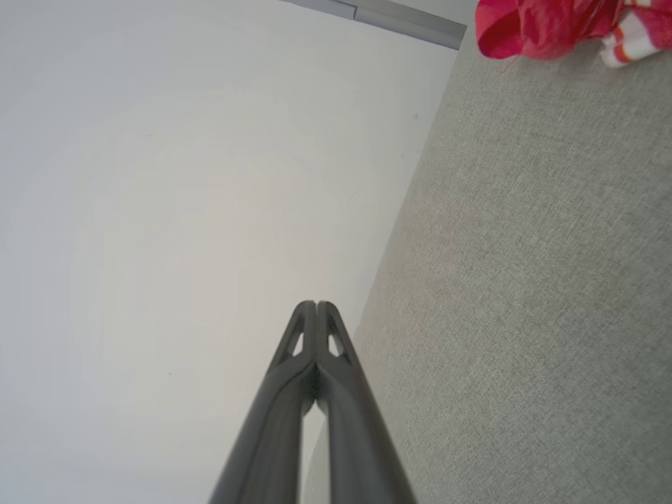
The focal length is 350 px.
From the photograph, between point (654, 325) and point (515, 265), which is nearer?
point (654, 325)

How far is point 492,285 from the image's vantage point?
0.21 meters

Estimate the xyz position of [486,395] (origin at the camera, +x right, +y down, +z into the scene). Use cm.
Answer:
(8.7, 8.4, 20.5)

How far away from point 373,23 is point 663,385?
1.680ft

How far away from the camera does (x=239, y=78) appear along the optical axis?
46.3 cm

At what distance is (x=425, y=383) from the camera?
0.27 meters

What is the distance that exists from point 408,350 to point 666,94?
0.776 ft

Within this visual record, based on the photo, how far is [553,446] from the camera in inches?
6.35

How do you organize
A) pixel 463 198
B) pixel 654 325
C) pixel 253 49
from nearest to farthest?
pixel 654 325, pixel 463 198, pixel 253 49

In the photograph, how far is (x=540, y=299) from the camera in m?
0.18

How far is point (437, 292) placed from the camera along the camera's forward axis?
27.6 centimetres

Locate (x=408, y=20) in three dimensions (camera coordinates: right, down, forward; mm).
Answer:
(103, -328, 488)

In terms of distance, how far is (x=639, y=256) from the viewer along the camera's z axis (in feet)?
0.45

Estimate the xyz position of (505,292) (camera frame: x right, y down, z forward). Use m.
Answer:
(0.097, 0.024, 0.204)

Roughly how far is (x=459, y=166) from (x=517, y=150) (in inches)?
2.65

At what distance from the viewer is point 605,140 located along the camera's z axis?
0.16 m

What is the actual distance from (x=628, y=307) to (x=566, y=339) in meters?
0.03

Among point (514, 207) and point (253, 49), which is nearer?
point (514, 207)

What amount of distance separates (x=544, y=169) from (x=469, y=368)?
0.412 ft

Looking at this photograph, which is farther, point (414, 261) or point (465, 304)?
point (414, 261)

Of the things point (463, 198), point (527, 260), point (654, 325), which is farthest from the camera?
point (463, 198)

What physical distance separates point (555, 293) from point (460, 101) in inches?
7.92

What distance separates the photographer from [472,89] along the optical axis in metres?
0.28
